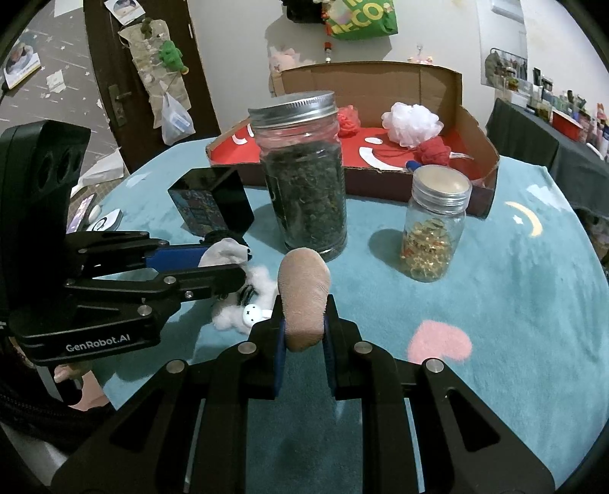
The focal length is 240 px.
> Is the cardboard box located at x=371, y=86 supposed to come closer to the camera or go farther from the camera to get to the tan round sponge?
closer
> Fingers open to 3.6 cm. Is the tan round sponge too wide for them? Reply YES or NO.
NO.
> Down or up in the picture: which way must the cardboard box located at x=371, y=86 go to end up at the tan round sponge?
down
